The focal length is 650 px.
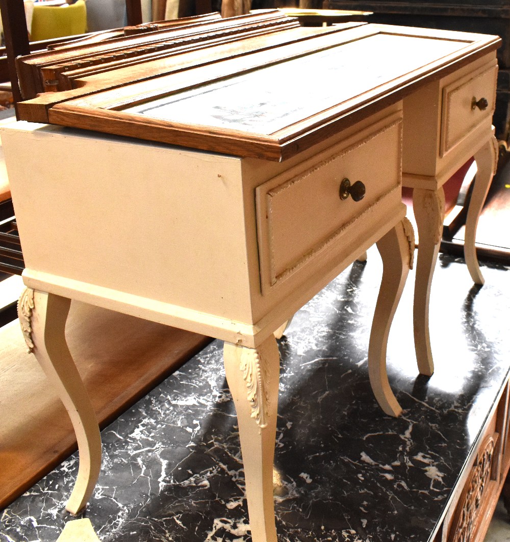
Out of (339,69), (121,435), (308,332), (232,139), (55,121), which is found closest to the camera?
(232,139)

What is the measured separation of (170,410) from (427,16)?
81.2 inches

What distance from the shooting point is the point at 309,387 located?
1533 mm

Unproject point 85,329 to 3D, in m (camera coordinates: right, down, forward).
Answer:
(-0.45, 0.15, 1.71)

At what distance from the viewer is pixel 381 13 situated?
9.14 ft

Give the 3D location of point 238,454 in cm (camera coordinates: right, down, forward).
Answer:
(-3, 38, 134)

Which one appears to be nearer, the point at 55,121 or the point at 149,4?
the point at 55,121

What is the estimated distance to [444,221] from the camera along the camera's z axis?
2.14 m

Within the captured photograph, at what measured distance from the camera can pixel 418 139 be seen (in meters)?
1.37

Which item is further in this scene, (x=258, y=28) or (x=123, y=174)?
(x=258, y=28)

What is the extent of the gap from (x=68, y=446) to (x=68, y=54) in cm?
76

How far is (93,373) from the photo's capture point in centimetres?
153

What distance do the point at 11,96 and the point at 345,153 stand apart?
2.36 meters

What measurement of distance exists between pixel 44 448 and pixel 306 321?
785mm

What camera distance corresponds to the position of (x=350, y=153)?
3.22 feet

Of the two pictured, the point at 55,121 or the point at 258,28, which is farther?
the point at 258,28

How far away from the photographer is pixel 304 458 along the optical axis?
4.32ft

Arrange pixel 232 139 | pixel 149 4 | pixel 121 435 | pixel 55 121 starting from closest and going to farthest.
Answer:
1. pixel 232 139
2. pixel 55 121
3. pixel 121 435
4. pixel 149 4

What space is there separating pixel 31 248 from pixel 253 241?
0.40m

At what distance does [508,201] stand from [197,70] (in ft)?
5.53

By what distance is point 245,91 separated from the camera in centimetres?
96

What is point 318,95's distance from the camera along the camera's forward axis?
93cm

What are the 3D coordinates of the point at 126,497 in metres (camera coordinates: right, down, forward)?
(-0.24, 0.43, 1.22)
